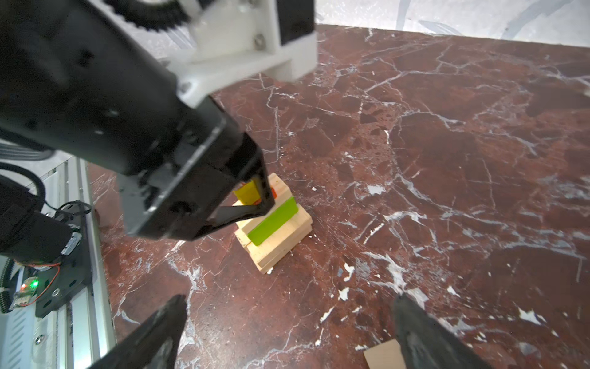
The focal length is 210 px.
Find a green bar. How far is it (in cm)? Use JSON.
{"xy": [285, 210], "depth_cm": 22.4}
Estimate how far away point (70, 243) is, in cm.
32.6
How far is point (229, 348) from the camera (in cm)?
20.6
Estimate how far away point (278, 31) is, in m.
0.11
